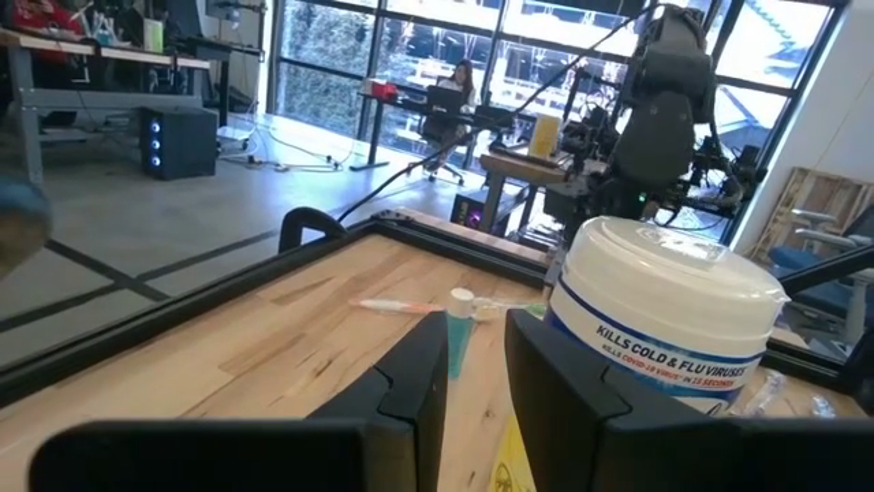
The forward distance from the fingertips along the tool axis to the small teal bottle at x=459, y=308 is 26.9 cm.
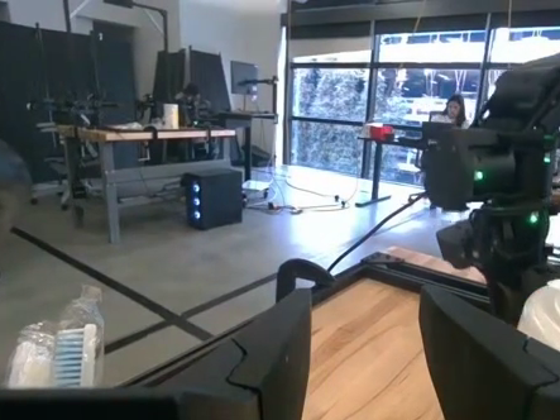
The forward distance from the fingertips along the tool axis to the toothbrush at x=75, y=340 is 6.0 cm.
